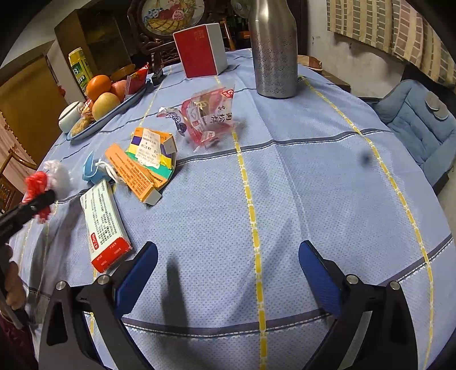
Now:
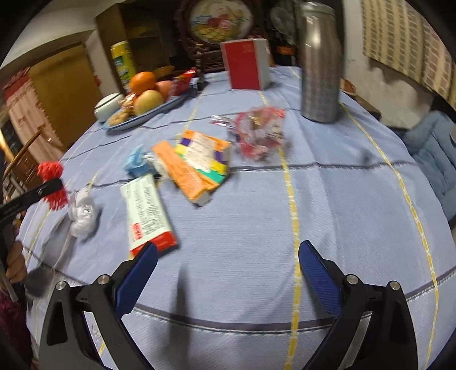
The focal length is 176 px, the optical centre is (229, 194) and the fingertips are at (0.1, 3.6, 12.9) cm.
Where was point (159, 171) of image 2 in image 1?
[111, 175]
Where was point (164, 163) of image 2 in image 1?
[115, 166]
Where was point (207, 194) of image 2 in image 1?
[157, 192]
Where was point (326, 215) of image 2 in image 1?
[287, 197]
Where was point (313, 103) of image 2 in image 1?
[268, 79]
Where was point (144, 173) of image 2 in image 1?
[99, 180]
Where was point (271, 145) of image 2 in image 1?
[222, 129]
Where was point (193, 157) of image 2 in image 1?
[144, 155]
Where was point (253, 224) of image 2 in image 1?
[206, 217]
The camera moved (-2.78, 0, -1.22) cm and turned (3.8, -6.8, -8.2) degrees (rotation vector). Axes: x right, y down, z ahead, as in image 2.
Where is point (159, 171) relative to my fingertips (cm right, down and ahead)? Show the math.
In image 1: (111, 175)
Lens distortion: too large to triangulate
Estimated depth ~ 20.0 cm
Right of the camera ~ -8.4 cm
Down from the camera ~ -2.8 cm
Offset = (right, down, depth) - fingertips = (-8.4, -2.8, 20.0) - (0.1, 3.6, 12.9) = (-8.5, -6.4, 7.1) cm
If I closed now, would that point be between the fingertips? no
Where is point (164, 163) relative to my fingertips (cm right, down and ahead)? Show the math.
In image 1: (115, 166)
Lens distortion: too large to triangulate
Estimated depth ~ 19.9 cm
Right of the camera ~ -7.8 cm
Down from the camera ~ -3.7 cm
Offset = (right, down, depth) - fingertips = (-7.8, -3.7, 19.9) - (0.1, 3.6, 12.9) = (-7.9, -7.3, 7.0) cm
If I closed now, would that point be between the fingertips? no
